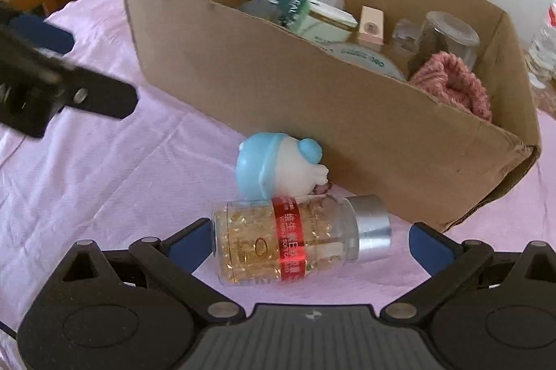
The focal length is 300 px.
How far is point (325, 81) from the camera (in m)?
0.139
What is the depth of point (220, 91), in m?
0.189
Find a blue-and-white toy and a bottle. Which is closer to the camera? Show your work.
Blue-and-white toy: pixel (279, 165), depth ≈ 16.1 cm
Bottle: pixel (299, 242), depth ≈ 13.6 cm
Compare the depths: 13.6 < 16.1
Closer to the camera: bottle
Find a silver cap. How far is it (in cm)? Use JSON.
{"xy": [370, 228], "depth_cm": 14.8}
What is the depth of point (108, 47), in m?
0.263
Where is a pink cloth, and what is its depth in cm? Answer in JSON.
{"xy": [121, 183], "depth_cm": 18.0}
